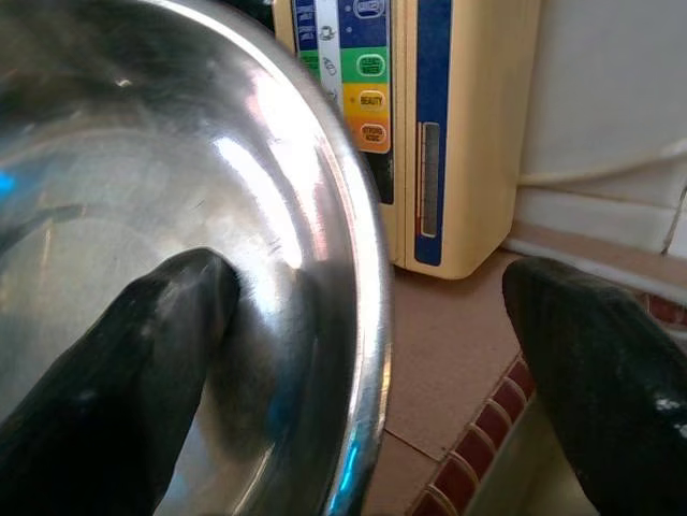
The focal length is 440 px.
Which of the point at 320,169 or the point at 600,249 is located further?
the point at 600,249

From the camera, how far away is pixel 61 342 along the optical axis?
0.378 ft

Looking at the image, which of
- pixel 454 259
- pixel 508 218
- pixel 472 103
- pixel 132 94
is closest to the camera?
pixel 132 94

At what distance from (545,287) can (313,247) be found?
0.165ft

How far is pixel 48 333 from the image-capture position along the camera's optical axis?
0.116 metres

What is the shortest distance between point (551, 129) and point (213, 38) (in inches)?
12.82

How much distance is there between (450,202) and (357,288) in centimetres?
19.0

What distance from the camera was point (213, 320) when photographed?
0.089 m

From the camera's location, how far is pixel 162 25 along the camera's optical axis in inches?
4.05

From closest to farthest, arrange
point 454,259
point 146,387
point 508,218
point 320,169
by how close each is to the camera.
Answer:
1. point 146,387
2. point 320,169
3. point 454,259
4. point 508,218

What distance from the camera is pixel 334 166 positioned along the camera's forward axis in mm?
86

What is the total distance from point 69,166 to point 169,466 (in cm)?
9.9

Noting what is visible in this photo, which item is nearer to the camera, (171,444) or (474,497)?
(171,444)

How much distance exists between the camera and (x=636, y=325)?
2.47 inches

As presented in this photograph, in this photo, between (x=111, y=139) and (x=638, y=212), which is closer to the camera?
(x=111, y=139)

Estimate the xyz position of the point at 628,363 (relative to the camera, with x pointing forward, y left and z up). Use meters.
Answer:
(0.059, -0.040, -0.016)

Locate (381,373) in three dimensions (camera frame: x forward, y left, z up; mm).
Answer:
(65, -6, -19)

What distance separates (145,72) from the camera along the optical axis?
11.3 cm

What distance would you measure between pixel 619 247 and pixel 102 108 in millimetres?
368

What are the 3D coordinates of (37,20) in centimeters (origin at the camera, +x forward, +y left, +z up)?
(10.8, 7.8, 5.8)

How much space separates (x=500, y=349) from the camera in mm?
243

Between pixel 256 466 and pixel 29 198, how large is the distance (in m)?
0.102

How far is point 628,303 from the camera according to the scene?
67 mm
